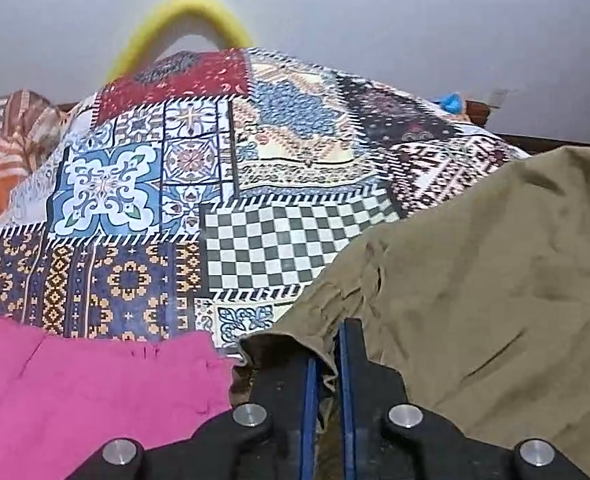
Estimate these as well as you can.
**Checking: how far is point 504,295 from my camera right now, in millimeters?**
154 mm

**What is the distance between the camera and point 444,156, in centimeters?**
49.6 cm

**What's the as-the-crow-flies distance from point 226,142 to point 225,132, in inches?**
0.6 in

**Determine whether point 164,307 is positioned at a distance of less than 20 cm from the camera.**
no

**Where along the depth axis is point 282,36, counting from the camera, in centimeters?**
128.7 cm

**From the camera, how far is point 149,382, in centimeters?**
29.9 cm

